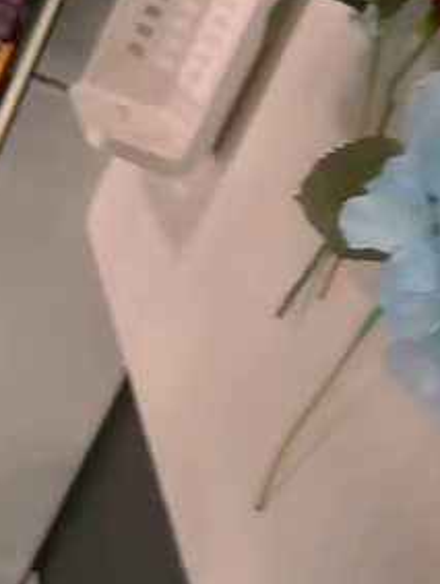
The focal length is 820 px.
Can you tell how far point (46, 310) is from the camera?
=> 2.9 m.
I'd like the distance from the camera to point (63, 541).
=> 3.2 m.
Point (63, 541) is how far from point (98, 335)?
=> 0.8 m.
